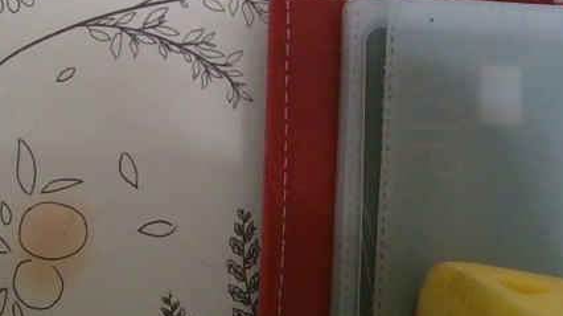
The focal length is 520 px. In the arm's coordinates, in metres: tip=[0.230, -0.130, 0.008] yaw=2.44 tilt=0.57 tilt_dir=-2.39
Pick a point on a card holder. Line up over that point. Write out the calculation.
Card holder: pixel (304, 177)
Going straight down, the gripper lands at: (213, 282)
Error right in the image ~ 0.017 m
Error up in the image ~ 0.019 m
Image right, in the arm's axes = (cos(yaw), sin(yaw)) = (cos(2.44), sin(2.44)) = (-0.764, 0.645)
Image up, in the arm's axes = (-sin(yaw), cos(yaw)) = (-0.645, -0.764)
Move = error right * image right + error up * image up = 0.017 * (-0.764, 0.645) + 0.019 * (-0.645, -0.764) = (-0.025, -0.004) m
New position = tip + move = (0.230, -0.130) + (-0.025, -0.004) = (0.205, -0.134) m
Distance to move = sqrt((-0.025)**2 + (-0.004)**2) = 0.025 m
Already lined up (within 0.02 m)? 0.025 >= 0.02, so no
